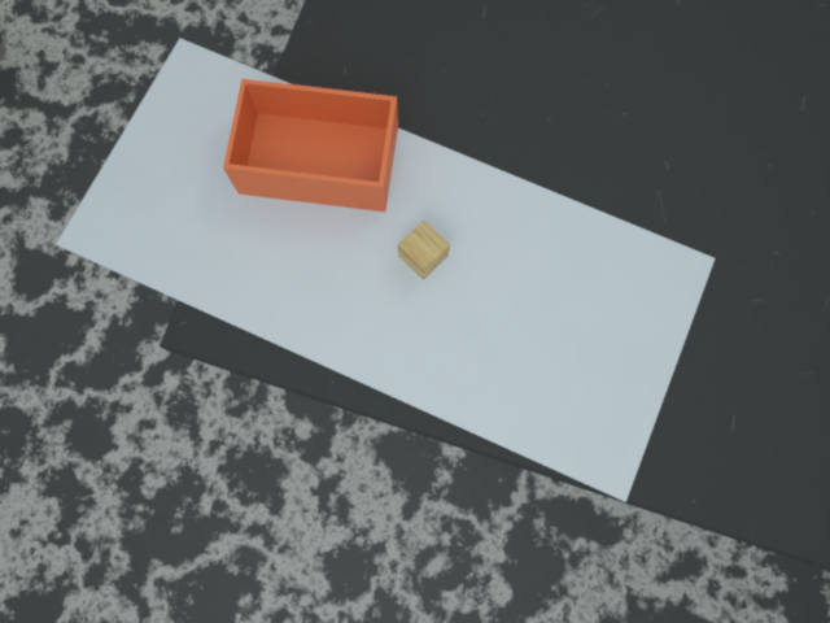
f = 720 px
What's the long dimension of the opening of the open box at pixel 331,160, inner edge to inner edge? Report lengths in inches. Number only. 6
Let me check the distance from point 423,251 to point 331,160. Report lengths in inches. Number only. 6
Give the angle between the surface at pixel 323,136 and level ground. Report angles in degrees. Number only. 0
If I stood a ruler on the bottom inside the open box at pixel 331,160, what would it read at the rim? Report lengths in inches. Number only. 2
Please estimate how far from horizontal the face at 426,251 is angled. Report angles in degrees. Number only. 0
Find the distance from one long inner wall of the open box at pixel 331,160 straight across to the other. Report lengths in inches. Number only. 3
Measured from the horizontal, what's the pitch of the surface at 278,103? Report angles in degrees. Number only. 90
